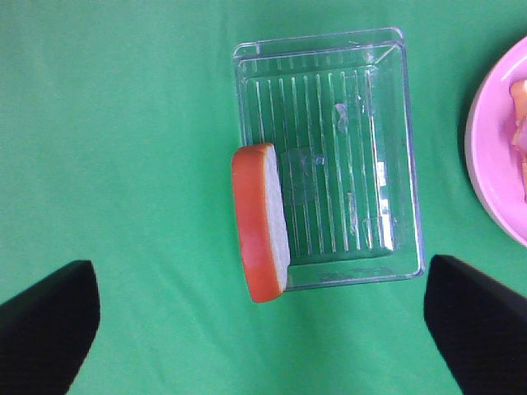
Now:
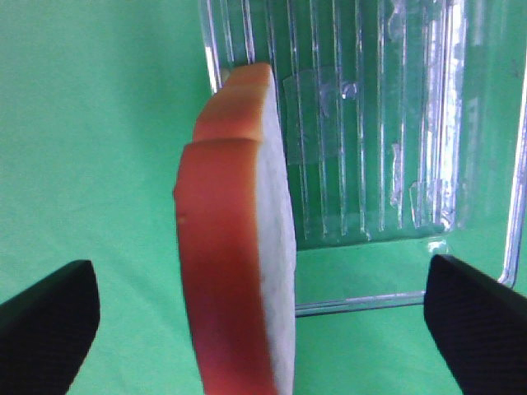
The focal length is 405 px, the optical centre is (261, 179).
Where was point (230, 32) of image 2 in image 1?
[251, 127]
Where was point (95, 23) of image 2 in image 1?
[178, 123]
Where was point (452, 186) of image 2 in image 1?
[390, 222]
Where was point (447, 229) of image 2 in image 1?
[390, 251]
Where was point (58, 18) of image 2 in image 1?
[157, 120]
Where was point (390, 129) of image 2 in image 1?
[345, 184]
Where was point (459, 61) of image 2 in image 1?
[381, 144]
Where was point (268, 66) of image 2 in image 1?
[272, 144]
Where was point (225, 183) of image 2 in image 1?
[252, 163]
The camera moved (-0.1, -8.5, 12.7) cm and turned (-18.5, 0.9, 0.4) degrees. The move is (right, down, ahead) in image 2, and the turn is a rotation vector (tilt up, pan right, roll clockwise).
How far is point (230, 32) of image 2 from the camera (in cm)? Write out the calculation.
Same point in image 1: (251, 127)
Lens distortion: small
With the camera's turn undone = (251, 127) rotated by (18.5, -0.9, -0.4) degrees = (242, -17)
Shift in y = -17 - 32 = -49 px
Pixels from centre = -17 - 179 = -196 px
Depth = (focal length * move down - pixels from centre * move ahead) / shift = (405 * (-8.5) - (-196) * 12.7) / (-49) = (-3442.5 - (-2489.2)) / (-49) = -953.3 / (-49) = 19.5 cm
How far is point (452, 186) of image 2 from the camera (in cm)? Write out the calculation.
Same point in image 1: (390, 222)
Lens distortion: small
With the camera's turn undone = (390, 222) rotated by (18.5, -0.9, -0.4) degrees = (385, 89)
Shift in y = 89 - 186 = -97 px
Pixels from centre = 89 - 179 = -90 px
Depth = (focal length * move down - pixels from centre * move ahead) / shift = (405 * (-8.5) - (-90) * 12.7) / (-97) = (-3442.5 - (-1143)) / (-97) = -2299.5 / (-97) = 23.7 cm
